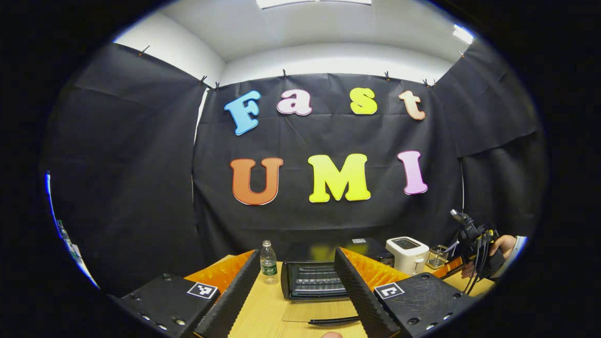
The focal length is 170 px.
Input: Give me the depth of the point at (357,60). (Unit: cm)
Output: 110.5
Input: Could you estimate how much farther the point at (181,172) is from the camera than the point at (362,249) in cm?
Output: 35.4
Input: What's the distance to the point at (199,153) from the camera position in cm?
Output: 95.6
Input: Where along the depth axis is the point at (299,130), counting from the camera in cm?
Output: 96.2
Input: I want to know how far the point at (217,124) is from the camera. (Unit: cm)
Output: 100.8
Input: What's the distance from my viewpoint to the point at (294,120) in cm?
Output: 97.6
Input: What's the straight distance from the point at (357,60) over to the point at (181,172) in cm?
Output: 167.2
